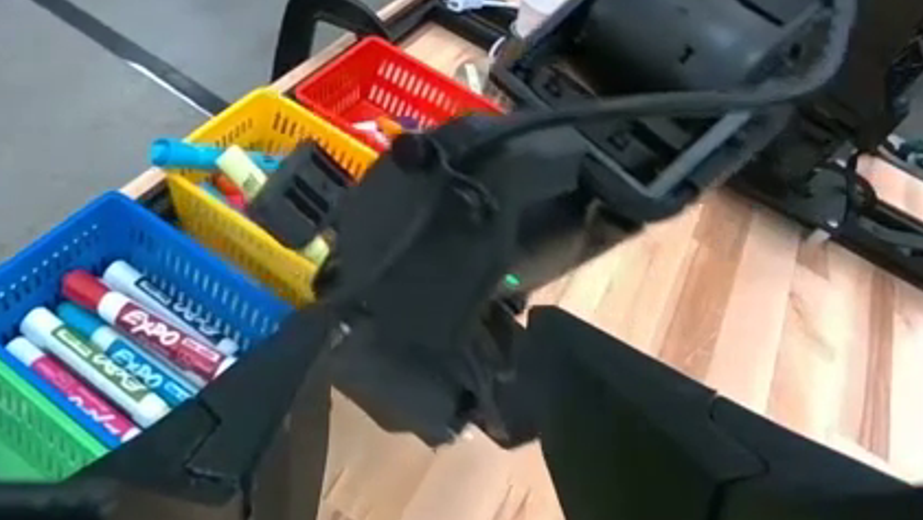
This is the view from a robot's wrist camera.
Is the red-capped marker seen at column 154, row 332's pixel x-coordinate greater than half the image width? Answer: no
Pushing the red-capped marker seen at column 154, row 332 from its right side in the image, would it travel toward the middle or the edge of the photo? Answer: the edge
